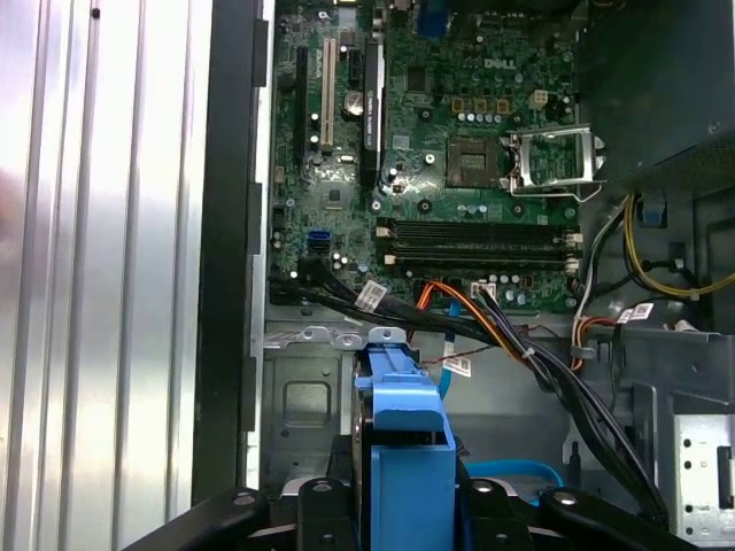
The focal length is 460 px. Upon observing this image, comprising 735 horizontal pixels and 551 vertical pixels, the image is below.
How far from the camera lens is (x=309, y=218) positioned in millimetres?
354

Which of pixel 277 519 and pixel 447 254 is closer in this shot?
pixel 277 519

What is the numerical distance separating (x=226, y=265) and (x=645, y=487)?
247 millimetres

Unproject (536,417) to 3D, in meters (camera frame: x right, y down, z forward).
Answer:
(0.140, 0.111, 0.372)

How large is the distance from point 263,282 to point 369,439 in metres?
0.10

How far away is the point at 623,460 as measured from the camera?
0.820ft

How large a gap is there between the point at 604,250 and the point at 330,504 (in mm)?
346

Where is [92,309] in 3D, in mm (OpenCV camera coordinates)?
(-216, 21, 357)

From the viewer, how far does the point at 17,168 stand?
0.36 m

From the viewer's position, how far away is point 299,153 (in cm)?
35.2

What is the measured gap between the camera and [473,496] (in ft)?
0.37

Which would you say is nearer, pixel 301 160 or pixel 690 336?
pixel 690 336

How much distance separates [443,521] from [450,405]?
0.862 feet

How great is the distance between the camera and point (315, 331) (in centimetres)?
20.8

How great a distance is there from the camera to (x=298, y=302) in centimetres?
34.5

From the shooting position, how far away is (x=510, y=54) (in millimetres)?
373

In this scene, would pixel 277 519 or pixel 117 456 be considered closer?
pixel 277 519

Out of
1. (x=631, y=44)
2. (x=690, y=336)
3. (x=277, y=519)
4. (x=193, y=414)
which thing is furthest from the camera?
(x=631, y=44)

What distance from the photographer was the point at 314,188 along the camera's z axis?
1.167 feet

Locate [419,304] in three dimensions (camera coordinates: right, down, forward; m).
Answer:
(0.037, 0.015, 0.314)

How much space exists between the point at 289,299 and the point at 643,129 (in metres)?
0.27

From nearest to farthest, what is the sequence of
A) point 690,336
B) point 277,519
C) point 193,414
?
1. point 277,519
2. point 193,414
3. point 690,336

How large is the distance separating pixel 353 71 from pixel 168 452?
1.088 ft
